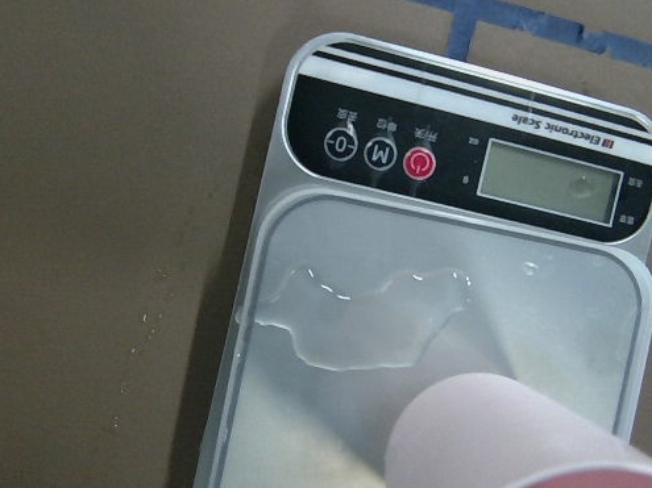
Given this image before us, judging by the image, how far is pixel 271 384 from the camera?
0.679ft

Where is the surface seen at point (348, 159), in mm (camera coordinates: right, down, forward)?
(8, -30, 218)

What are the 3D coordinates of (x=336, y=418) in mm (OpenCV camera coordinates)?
(4, 59, 210)

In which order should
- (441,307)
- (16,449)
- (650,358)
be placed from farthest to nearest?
(650,358) → (16,449) → (441,307)

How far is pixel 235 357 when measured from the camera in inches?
8.07

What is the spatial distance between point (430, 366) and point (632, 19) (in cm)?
16.5

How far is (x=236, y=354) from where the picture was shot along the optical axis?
8.07 inches

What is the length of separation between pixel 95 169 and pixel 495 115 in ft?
0.488

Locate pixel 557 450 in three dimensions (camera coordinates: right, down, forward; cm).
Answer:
(6.2, 5.5, 16.2)

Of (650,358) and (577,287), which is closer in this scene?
(577,287)

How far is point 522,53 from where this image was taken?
9.45 inches

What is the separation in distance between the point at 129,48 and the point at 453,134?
0.404 ft

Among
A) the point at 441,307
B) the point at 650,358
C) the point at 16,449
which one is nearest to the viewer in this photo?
the point at 441,307

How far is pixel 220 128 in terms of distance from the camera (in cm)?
23.1

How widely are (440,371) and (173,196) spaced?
11.7 cm

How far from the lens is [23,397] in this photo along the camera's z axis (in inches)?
9.21

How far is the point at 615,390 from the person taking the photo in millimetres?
219

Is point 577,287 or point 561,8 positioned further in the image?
point 561,8

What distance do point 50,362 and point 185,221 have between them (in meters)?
0.072

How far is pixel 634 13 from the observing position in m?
0.243

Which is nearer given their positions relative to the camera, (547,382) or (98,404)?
(547,382)

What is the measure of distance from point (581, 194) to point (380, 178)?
0.254ft

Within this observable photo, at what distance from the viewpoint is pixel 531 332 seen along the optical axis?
0.702 feet
